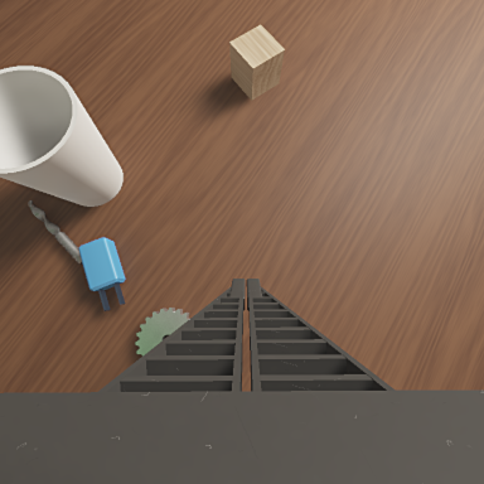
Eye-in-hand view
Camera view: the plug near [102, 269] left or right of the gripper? Left.
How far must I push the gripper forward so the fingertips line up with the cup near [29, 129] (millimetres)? 39 mm.
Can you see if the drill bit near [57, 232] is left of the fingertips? Yes.
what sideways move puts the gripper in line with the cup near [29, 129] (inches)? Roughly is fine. Left 7 in.
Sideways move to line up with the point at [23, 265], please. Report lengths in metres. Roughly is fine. Left 0.19 m.
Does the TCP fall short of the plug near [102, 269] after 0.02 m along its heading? Yes.
